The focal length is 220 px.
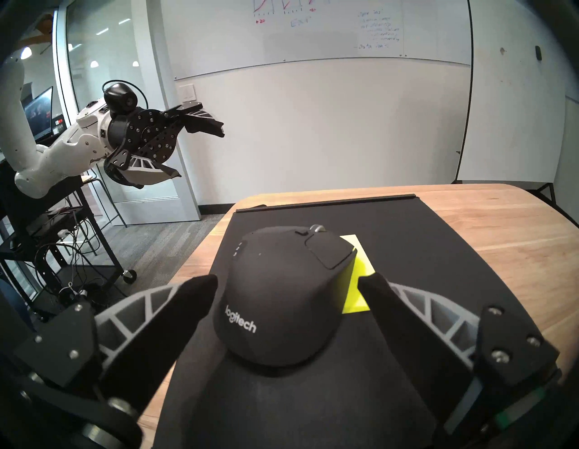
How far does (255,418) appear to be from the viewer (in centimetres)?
8.0

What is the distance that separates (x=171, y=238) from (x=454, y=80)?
8.774ft

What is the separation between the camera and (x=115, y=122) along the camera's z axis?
0.909ft

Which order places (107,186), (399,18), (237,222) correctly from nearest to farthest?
(237,222) < (399,18) < (107,186)

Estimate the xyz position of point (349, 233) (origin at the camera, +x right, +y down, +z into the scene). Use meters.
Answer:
(0.055, 0.013, 0.190)

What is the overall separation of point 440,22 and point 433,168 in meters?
1.167

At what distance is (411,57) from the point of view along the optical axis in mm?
1392

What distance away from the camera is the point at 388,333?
0.272ft

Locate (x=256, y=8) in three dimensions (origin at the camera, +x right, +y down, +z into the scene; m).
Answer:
(-0.211, -1.465, 1.310)

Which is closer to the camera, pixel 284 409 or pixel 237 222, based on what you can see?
pixel 284 409

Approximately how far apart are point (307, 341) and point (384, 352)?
40mm

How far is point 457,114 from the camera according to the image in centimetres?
155.0

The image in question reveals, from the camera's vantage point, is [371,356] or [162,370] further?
[371,356]

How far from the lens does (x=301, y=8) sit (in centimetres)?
129.2

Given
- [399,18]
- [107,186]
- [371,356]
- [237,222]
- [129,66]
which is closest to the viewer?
[371,356]

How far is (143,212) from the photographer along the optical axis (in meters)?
2.103

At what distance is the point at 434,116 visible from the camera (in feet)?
5.194

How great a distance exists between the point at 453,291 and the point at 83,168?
0.568 metres

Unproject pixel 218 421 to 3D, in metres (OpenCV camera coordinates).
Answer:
(-0.029, 0.088, 0.079)

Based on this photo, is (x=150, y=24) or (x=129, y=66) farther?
(x=129, y=66)

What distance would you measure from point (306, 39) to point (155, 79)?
115.1cm

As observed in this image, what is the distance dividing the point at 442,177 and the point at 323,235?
7.176ft

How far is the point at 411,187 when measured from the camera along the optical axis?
61.5cm
